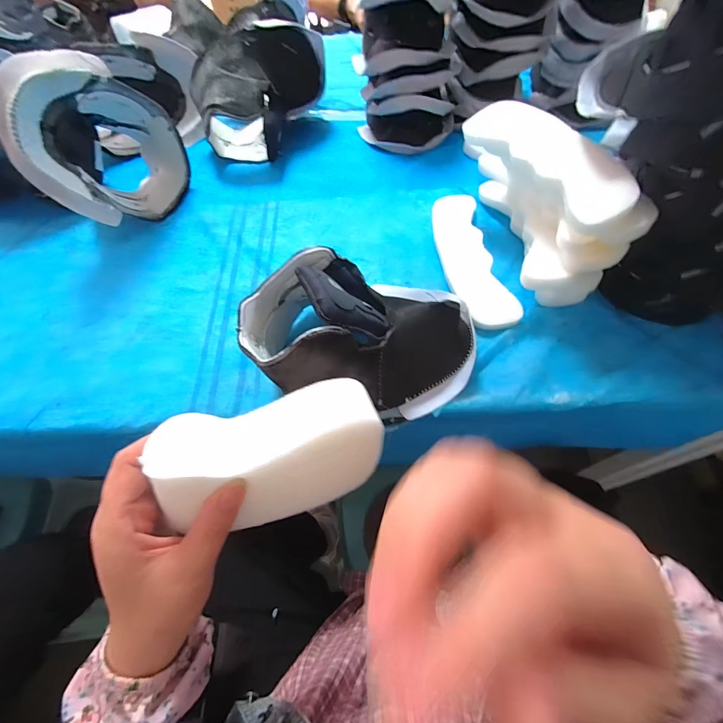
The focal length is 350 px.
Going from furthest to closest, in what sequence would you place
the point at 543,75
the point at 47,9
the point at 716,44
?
the point at 47,9 > the point at 543,75 > the point at 716,44

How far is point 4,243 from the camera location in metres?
0.60

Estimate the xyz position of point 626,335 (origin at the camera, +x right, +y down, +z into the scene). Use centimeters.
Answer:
(34.3, -3.3, 45.4)

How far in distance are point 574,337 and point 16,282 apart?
84.4cm

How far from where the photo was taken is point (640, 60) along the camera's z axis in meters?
0.35

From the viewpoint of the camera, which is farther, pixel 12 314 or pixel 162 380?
pixel 12 314

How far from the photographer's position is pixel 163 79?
69.8cm

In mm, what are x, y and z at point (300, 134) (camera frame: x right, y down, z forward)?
(-126, -473, 730)

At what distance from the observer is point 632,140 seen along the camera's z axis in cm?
37.3

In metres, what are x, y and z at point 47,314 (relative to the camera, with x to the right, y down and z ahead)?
(-0.472, -0.070, 0.527)

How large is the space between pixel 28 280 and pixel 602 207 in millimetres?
815

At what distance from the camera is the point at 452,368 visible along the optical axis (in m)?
0.44

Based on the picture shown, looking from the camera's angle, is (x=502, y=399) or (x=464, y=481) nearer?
(x=464, y=481)

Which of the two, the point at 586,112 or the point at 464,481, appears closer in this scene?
the point at 464,481

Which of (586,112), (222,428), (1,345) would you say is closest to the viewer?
(222,428)

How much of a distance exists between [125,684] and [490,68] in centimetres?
92.0

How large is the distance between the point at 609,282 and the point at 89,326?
2.407ft

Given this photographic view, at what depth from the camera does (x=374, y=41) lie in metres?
0.64

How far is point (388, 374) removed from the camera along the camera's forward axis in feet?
1.32

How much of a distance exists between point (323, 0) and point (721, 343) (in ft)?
4.82

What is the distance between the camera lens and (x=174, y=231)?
0.59 metres

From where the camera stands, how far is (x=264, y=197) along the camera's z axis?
0.63m

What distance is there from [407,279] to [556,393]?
0.26m
